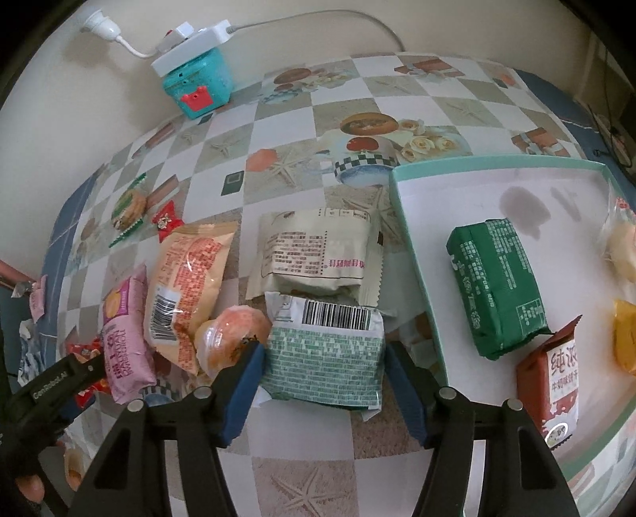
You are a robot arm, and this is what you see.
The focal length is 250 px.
viewer distance to the spot at pixel 346,75 = 9in
range to the spot at pixel 388,277 = 6in
the spot at pixel 240,83 to the spot at pixel 422,193 straight line = 14in
